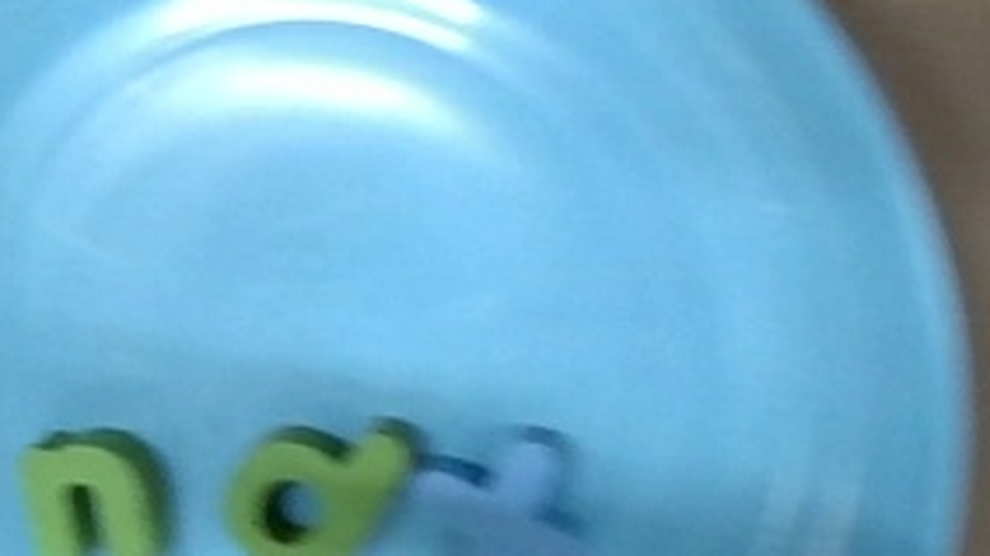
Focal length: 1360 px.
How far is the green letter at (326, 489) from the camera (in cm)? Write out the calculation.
True span ≈ 2.3 cm
Edges: (258, 446), (379, 523)
Apparent span = √((379 − 258)² + (523 − 446)²) = 143 px
Distance = focal length × true span ÷ apparent span = 1360 × 2.3 ÷ 143 = 21.9 cm
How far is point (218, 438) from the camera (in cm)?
23.1
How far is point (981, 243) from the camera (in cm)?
20.3
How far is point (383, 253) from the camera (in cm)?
22.0
